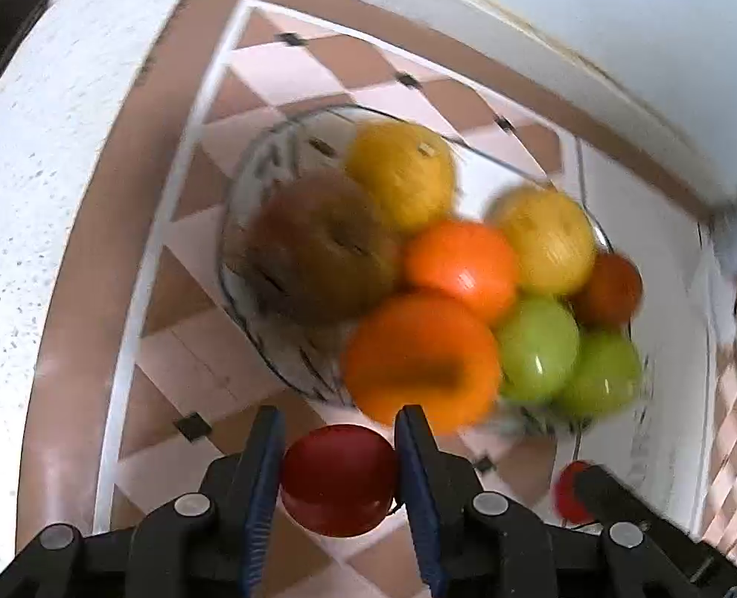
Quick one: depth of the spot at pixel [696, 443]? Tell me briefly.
It's about 35.9cm away.
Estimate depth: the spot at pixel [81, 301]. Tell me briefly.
Around 19.1cm.
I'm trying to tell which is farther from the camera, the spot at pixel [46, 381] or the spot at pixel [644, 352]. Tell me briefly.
That's the spot at pixel [644, 352].
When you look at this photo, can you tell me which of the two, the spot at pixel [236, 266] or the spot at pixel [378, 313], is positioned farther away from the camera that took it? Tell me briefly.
It would be the spot at pixel [236, 266].
